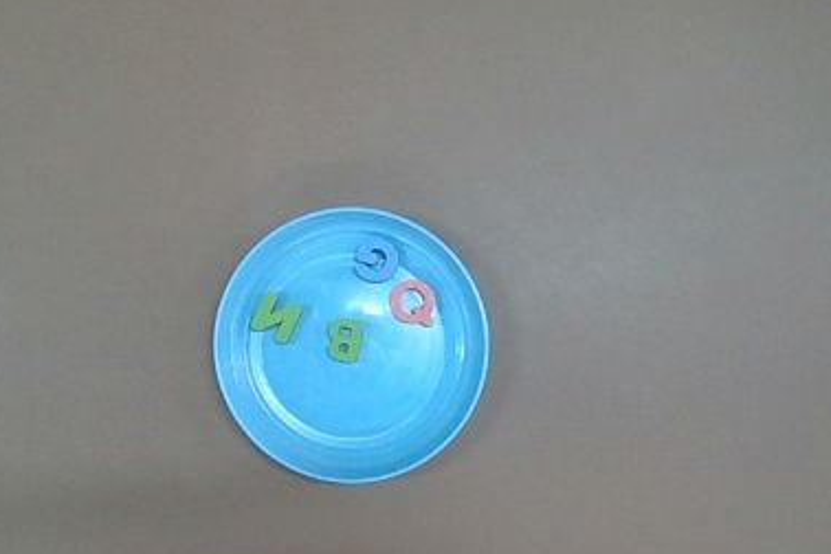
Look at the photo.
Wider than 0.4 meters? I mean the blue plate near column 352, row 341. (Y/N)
N

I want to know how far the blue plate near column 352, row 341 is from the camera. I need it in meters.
0.632 meters

